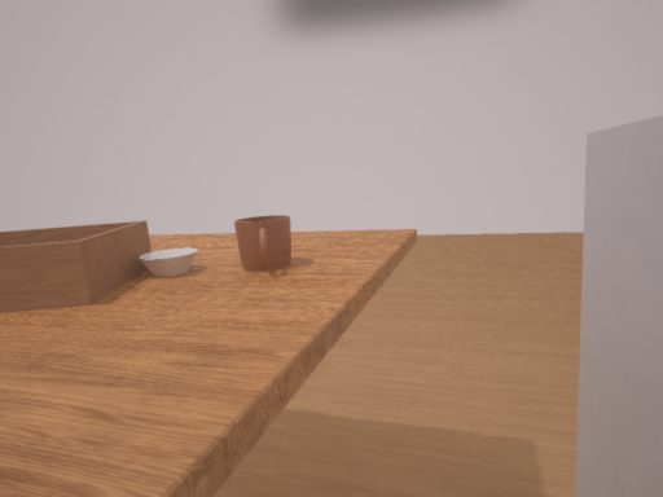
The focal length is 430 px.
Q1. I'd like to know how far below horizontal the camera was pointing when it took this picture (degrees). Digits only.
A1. 10

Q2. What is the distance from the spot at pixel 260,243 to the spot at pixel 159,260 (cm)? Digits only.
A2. 17

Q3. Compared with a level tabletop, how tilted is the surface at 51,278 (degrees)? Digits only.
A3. 90

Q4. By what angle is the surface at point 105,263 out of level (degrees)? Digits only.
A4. 90

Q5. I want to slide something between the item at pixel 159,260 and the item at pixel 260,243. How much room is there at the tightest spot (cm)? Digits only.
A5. 7

